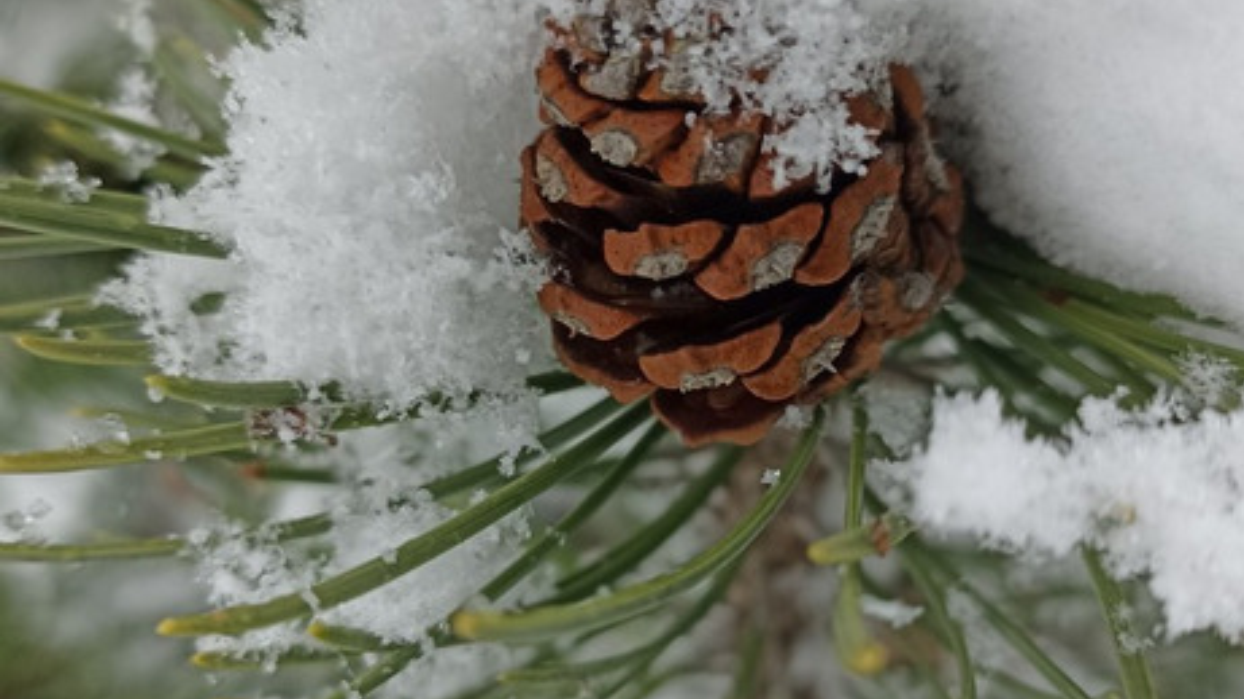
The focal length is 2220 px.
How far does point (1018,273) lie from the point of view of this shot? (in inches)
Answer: Maybe 7.7 inches.
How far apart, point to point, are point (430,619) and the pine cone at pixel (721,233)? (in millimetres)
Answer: That's roughly 45 millimetres.
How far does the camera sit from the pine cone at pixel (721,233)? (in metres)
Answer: About 0.170 metres.
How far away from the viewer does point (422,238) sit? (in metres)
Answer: Roughly 0.186 metres.
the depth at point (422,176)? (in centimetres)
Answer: 18.5 centimetres or so.
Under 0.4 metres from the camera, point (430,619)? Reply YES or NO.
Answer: YES
